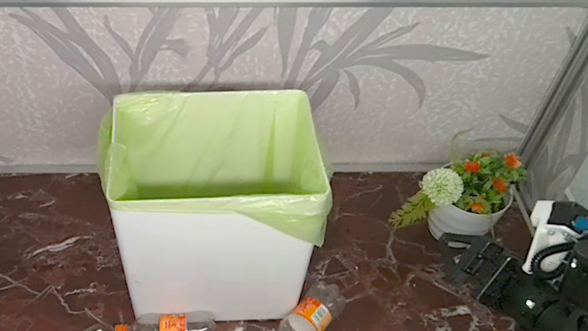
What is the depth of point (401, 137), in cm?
124.5
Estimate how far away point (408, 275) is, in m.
1.083
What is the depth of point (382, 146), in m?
1.254
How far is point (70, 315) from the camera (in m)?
1.027
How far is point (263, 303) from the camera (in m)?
0.986
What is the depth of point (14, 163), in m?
1.277
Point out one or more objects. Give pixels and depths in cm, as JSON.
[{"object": "white bin with green liner", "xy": [220, 201], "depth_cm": 76.6}]
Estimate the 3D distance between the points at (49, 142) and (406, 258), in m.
0.734
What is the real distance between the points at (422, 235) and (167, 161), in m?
0.514
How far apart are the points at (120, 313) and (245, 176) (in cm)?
31.3
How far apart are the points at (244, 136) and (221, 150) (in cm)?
4.7
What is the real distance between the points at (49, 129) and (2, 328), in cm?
41.2
